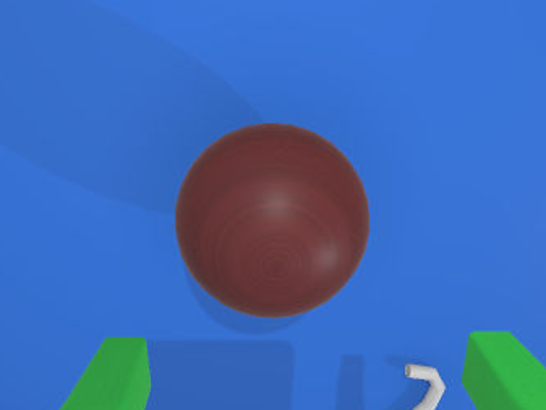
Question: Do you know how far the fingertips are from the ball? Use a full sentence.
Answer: The distance separating the ball from the fingertips is 0.036 metres.

